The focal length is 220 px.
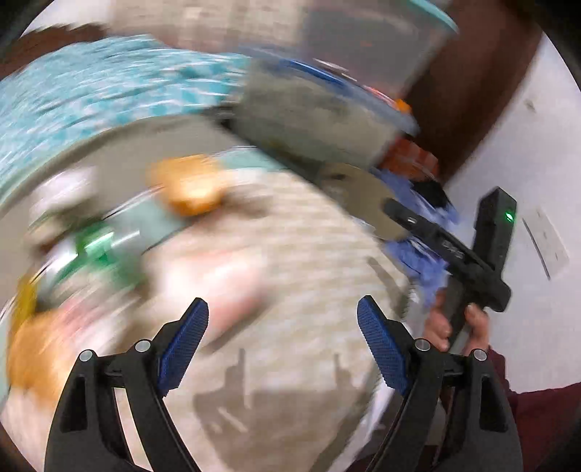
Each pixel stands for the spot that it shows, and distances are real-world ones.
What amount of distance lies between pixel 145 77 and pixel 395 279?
0.86 m

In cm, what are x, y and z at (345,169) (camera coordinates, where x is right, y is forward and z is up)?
(14.7, 50.1, 18.1)

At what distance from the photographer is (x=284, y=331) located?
0.20 m

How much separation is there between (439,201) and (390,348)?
95.5 centimetres

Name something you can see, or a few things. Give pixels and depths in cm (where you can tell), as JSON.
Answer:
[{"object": "orange scrap", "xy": [189, 189], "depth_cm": 20.7}, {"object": "green-and-clear wrapper", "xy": [98, 251]}]

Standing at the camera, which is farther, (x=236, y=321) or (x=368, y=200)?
(x=368, y=200)

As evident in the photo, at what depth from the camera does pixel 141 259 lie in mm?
191

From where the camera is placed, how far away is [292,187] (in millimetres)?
321

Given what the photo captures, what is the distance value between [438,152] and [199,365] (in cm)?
134.8

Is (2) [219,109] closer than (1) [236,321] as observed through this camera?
No

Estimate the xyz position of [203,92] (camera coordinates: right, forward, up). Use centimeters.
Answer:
(-20.7, 44.4, 38.7)

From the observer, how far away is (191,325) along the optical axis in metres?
0.09

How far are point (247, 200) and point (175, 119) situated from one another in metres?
0.27

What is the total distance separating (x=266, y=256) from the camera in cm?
24.0

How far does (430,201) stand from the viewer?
770mm

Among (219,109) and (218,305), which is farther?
(219,109)

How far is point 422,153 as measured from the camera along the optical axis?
940 mm

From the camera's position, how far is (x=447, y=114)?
2.733ft
